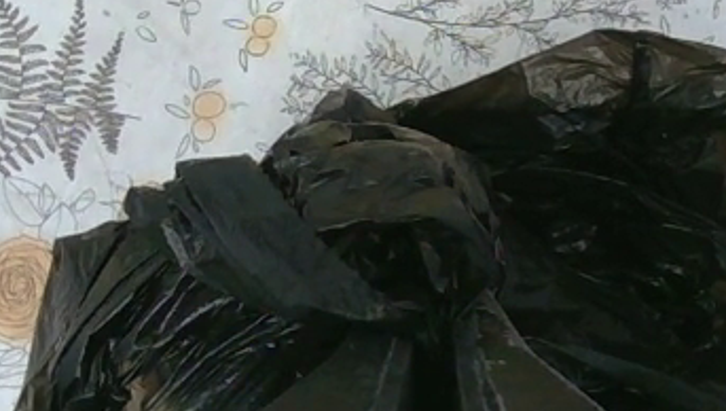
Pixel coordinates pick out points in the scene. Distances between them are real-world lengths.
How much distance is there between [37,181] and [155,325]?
231 mm

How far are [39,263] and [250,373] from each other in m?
0.240

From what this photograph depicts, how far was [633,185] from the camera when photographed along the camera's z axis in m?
0.170

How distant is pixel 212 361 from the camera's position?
14.6 centimetres

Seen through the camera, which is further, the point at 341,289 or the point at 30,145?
the point at 30,145

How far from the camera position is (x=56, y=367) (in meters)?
0.164

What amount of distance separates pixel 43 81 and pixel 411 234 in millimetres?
280

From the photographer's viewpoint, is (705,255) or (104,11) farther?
(104,11)

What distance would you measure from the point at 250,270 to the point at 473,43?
0.726 feet

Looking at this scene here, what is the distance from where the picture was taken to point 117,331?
15.9 cm

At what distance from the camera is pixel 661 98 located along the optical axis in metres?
0.166

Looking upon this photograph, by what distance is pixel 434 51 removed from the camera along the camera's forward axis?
338mm

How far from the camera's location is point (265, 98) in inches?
13.79

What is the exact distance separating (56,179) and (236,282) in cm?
24.8

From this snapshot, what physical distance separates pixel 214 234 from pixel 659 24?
233 millimetres

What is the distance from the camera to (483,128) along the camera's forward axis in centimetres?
17.6

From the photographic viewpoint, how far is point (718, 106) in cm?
16.3

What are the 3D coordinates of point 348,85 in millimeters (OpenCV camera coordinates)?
(-5, -45, 344)

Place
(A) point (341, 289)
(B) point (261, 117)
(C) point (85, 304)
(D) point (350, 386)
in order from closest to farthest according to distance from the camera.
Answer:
1. (D) point (350, 386)
2. (A) point (341, 289)
3. (C) point (85, 304)
4. (B) point (261, 117)

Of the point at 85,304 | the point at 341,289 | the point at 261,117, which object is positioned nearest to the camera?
the point at 341,289

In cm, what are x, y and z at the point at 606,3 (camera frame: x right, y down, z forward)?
(8.9, -7.4, 32.7)

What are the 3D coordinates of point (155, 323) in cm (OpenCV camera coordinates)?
(-3.4, 1.9, 15.4)
